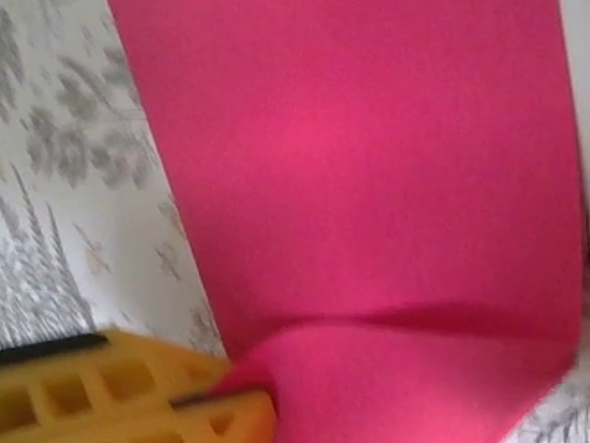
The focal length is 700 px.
how far away is the surface at (221, 56) from the camera in this shot
Answer in centimeters.
=> ~13.7 cm
What is the depth value of the surface at (522, 216) in centimeters?
=> ~9.5 cm
closest to cam between the surface at (504, 38) and the surface at (20, 268)?
=> the surface at (504, 38)
How far does the surface at (323, 11) lie from the point of view of this shot in centimeters?
=> ~11.3 cm
If you measured straight from the surface at (221, 56) to the surface at (436, 121) with a ruler, what would you get in centimeters?
=> ~5.2 cm
checking depth order, the surface at (282, 244) or the surface at (436, 121) nearer the camera?
=> the surface at (436, 121)
What's the distance between the surface at (504, 38) and the surface at (522, 216) in centimeters?
=> ~2.4 cm
